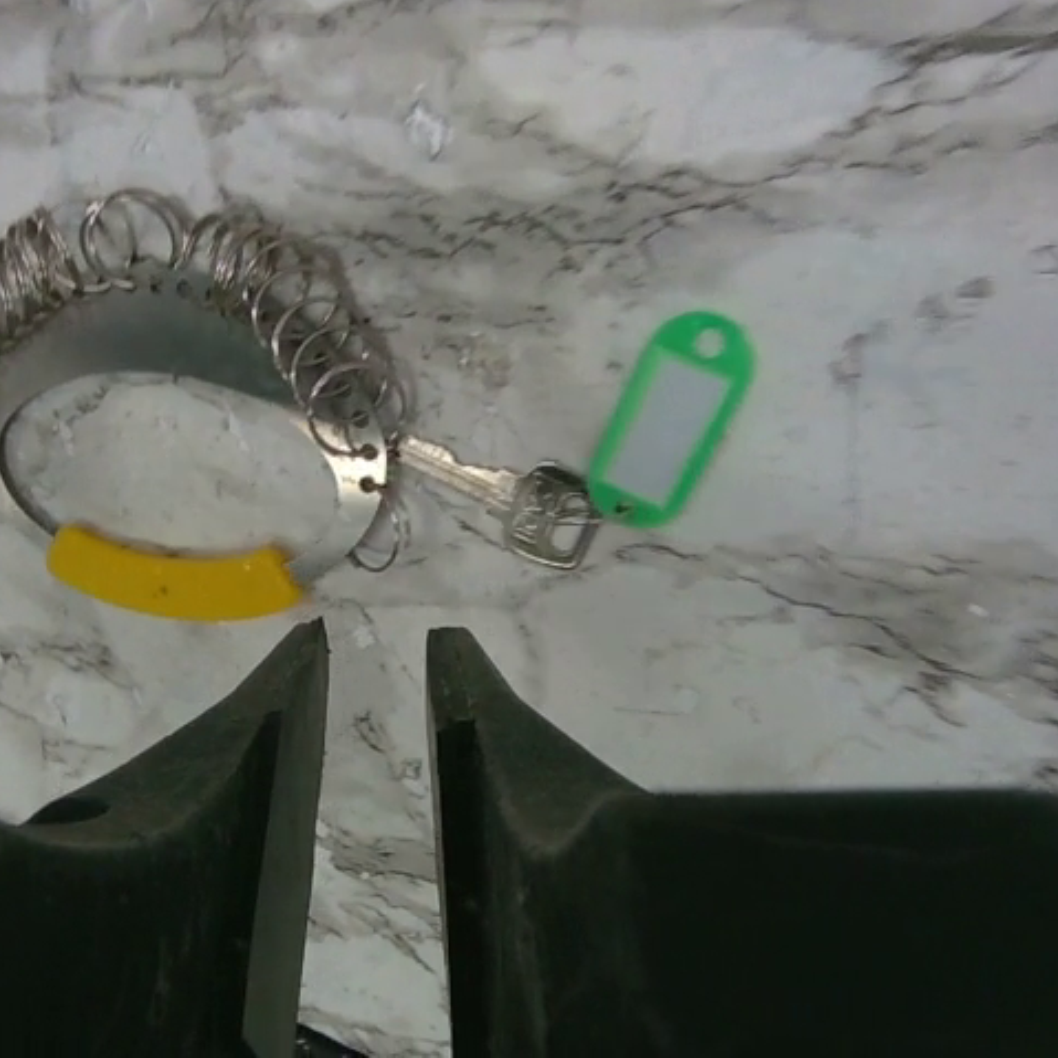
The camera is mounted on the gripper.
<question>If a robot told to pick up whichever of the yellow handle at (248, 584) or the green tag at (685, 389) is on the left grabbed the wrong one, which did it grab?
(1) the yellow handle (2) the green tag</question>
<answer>(2) the green tag</answer>
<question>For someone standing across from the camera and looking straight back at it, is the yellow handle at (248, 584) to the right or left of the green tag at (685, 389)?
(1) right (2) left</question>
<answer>(1) right</answer>
